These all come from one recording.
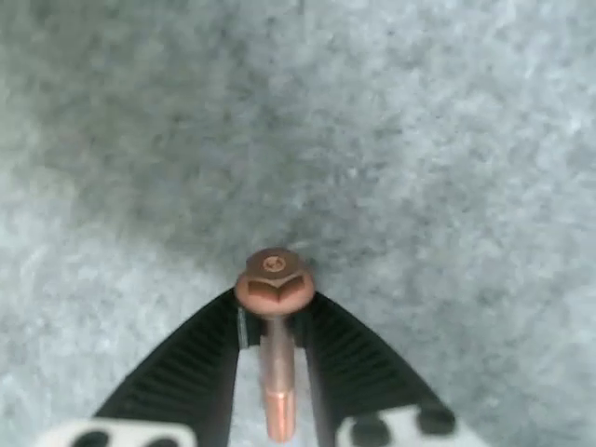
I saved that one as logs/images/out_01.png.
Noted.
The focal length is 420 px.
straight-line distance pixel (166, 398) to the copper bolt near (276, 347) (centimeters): 4.0
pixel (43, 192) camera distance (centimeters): 11.9
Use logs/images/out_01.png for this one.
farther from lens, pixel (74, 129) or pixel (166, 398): pixel (74, 129)
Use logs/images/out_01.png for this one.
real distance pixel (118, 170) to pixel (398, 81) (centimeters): 7.8
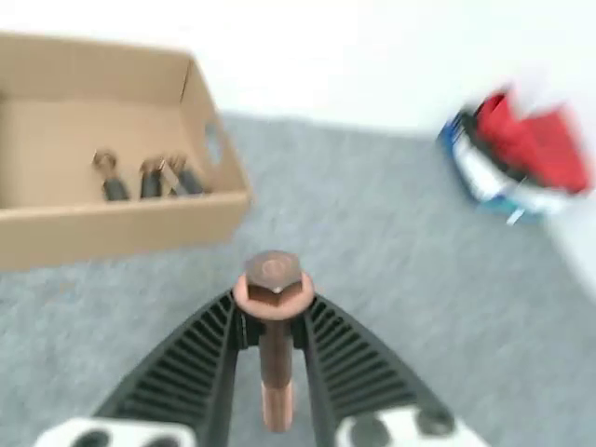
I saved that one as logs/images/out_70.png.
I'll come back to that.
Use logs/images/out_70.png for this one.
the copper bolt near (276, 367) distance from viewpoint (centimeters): 12.3
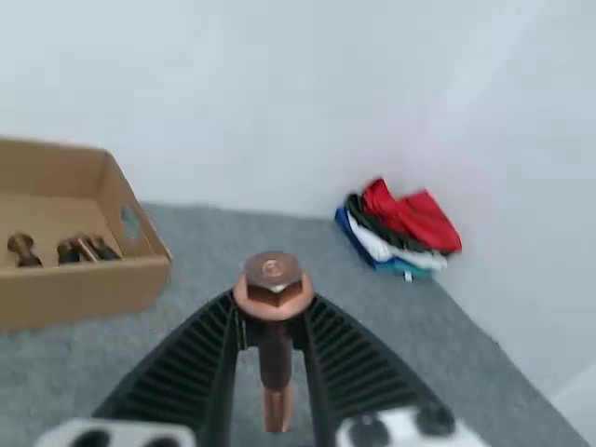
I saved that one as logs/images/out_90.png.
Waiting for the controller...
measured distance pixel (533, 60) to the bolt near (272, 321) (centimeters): 70.1
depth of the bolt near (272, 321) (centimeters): 11.1
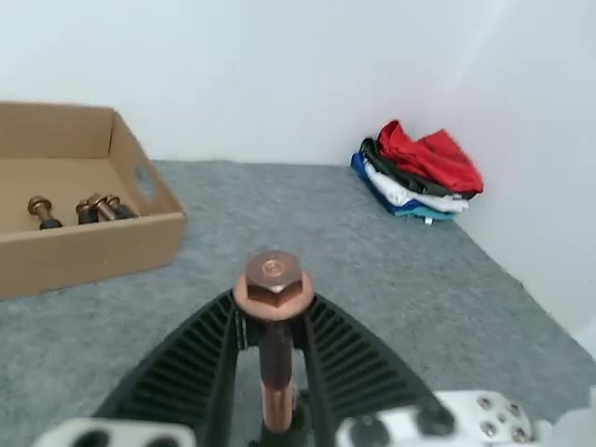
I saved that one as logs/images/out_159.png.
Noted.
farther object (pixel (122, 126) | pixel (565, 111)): pixel (565, 111)
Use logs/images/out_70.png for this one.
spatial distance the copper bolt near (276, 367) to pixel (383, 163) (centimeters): 49.1
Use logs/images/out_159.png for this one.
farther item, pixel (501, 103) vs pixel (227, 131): pixel (501, 103)
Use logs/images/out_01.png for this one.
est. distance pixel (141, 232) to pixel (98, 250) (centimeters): 1.5
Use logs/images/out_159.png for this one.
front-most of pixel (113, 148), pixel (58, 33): pixel (58, 33)
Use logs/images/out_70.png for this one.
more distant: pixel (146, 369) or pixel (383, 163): pixel (383, 163)
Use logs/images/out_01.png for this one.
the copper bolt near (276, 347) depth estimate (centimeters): 11.8
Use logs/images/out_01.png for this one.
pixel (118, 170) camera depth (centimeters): 11.6
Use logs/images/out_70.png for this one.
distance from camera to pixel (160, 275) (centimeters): 35.2
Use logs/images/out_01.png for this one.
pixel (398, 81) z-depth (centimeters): 10.6
